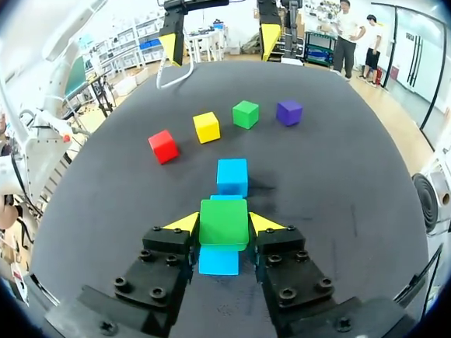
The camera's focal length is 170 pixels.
(1) I'm wondering whether the yellow cube @ (206, 123) is less wide than 7.6 centimetres.
A: Yes
B: No
Solution: A
